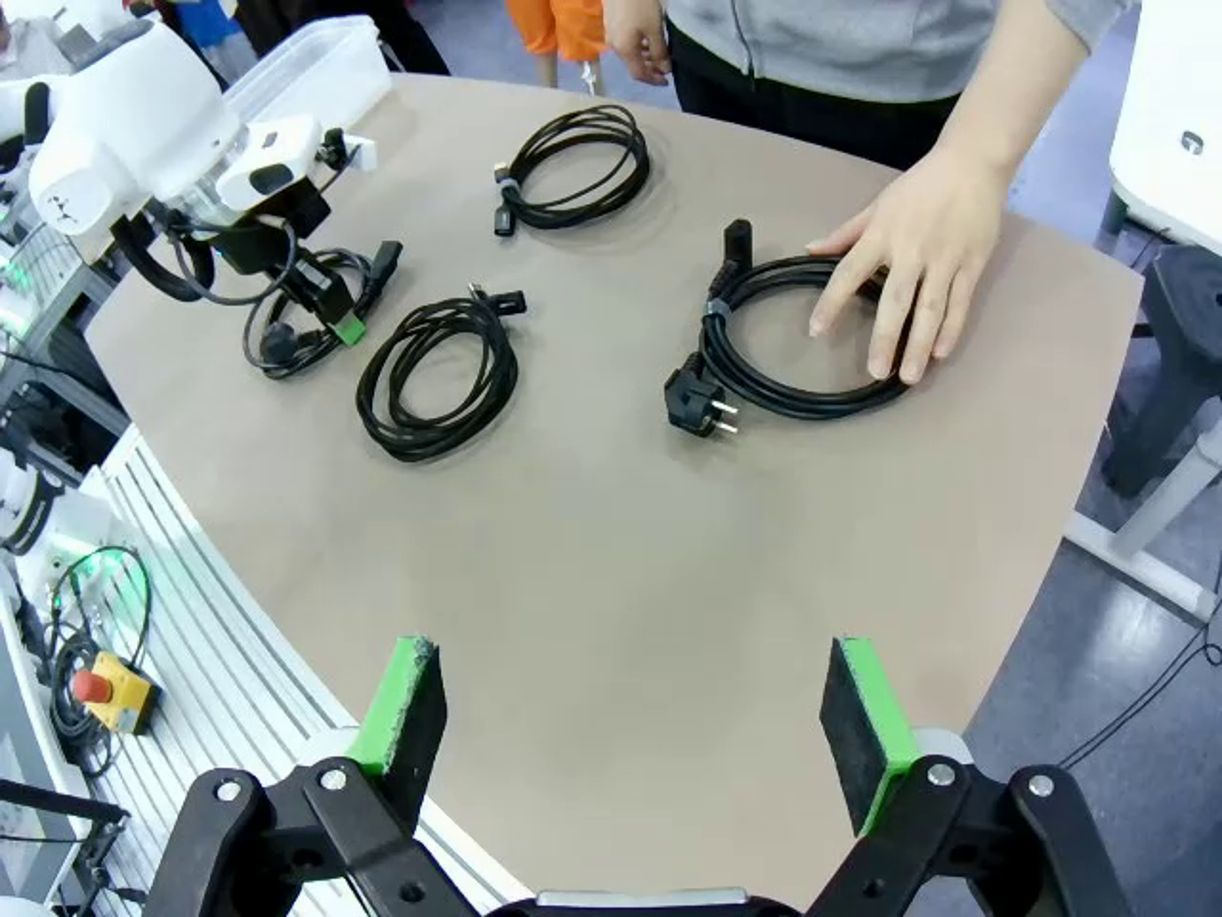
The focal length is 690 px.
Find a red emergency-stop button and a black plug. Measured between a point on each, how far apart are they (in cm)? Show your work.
Red emergency-stop button: pixel (90, 688), depth ≈ 59.2 cm
Black plug: pixel (697, 405), depth ≈ 44.3 cm
Gap across the image ≈ 70.6 cm
Depth gap = 59.2 - 44.3 = 14.9 cm
Distance = √(gap across the image² + depth gap²) = √(70.6² + 14.9²) = 72.2 cm
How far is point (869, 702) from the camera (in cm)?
11.1
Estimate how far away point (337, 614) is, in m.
0.481
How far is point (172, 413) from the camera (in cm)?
66.0
